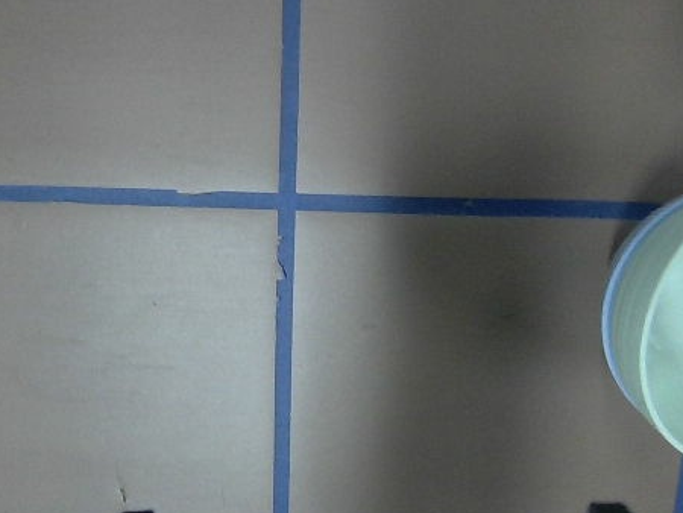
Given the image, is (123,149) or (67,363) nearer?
(123,149)

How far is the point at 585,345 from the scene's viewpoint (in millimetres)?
407

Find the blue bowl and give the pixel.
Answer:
(616, 336)

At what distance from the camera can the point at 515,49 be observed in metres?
0.377

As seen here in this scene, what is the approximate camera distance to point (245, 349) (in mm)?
420

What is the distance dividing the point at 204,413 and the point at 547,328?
8.30 inches

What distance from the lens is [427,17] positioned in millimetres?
376

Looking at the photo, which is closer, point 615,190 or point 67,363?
point 615,190

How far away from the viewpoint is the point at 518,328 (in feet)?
1.336

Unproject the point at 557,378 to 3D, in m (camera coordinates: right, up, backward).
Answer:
(0.125, -0.071, -0.412)

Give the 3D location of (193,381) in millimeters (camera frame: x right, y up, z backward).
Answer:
(-91, -77, -426)

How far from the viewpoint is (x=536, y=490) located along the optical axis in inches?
16.79

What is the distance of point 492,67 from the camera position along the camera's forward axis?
38.0cm

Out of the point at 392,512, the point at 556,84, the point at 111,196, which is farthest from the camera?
the point at 392,512

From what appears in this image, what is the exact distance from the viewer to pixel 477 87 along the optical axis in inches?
15.04

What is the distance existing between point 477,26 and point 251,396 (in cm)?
24.7

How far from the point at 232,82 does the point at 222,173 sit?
2.00 inches

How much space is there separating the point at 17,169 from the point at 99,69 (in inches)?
3.06
